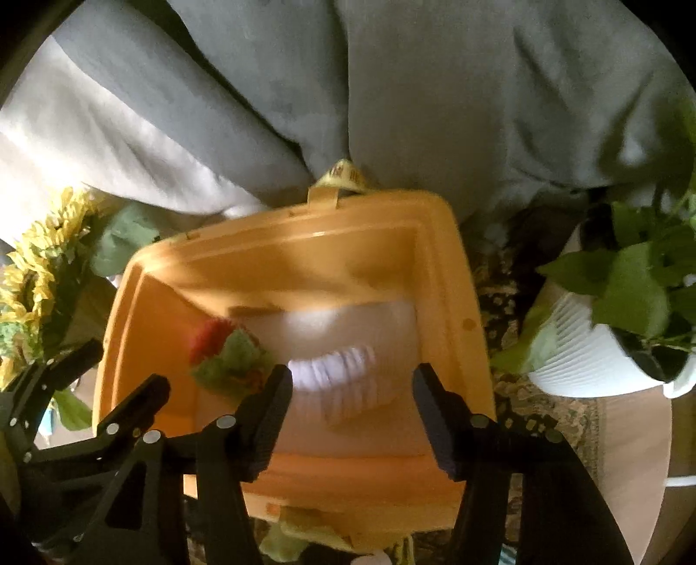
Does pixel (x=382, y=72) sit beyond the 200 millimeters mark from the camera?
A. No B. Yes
A

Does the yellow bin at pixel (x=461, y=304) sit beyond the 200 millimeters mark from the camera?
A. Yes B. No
B

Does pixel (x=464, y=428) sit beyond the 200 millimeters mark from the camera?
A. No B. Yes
A

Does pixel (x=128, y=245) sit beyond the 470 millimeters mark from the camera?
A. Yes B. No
B

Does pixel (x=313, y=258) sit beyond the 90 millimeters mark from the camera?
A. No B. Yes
B

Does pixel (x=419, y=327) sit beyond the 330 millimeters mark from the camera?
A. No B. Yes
A

